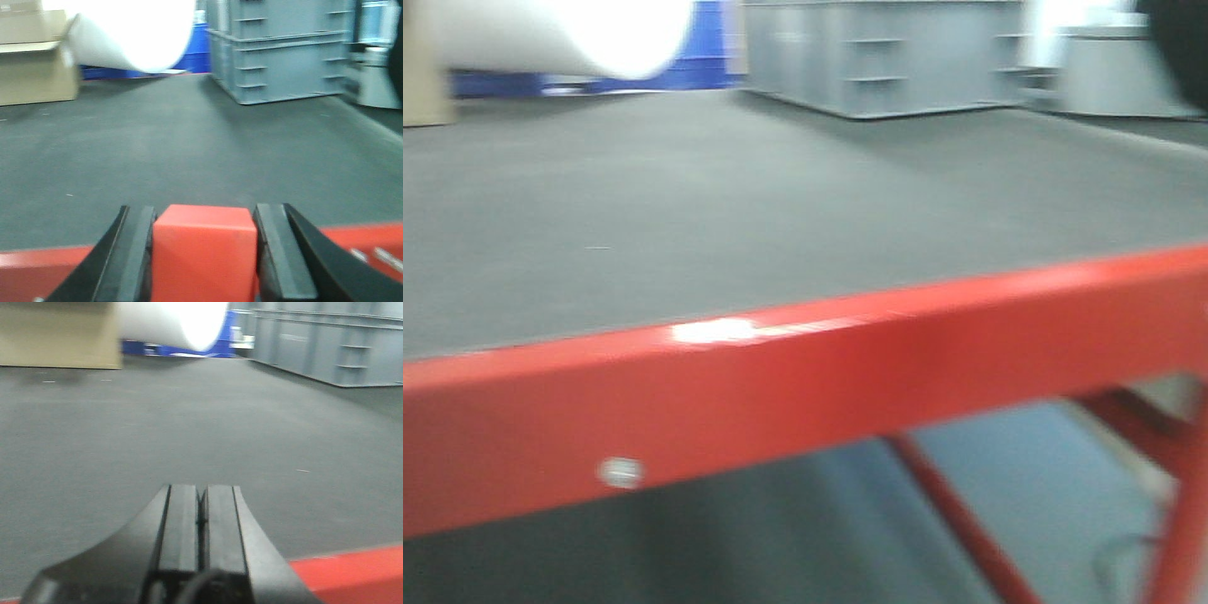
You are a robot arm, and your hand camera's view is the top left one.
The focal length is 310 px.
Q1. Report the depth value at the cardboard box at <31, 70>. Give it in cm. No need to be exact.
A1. ~124 centimeters.

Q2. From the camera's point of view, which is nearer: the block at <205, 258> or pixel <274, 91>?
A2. The block at <205, 258>.

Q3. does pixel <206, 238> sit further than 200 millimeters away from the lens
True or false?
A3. False.

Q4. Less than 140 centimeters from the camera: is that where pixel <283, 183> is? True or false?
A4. True.

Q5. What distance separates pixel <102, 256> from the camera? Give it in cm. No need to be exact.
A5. ~8 centimeters.

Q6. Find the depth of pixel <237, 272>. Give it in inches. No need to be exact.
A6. ~4 inches.

